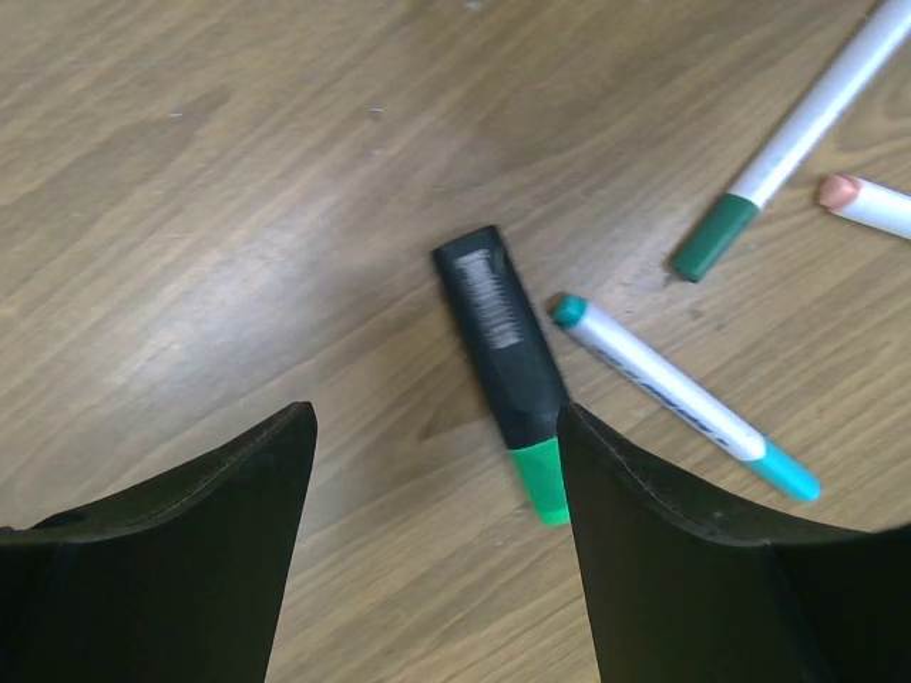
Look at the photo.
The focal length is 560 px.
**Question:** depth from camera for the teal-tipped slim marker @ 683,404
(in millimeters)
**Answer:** 199 mm

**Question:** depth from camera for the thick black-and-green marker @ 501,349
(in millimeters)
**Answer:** 183 mm

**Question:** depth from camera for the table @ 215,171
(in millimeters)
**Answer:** 179 mm

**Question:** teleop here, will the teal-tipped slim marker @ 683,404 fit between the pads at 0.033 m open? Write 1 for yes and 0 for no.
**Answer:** 1

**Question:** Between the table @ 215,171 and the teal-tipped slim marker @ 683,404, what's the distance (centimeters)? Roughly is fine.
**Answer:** 18 cm

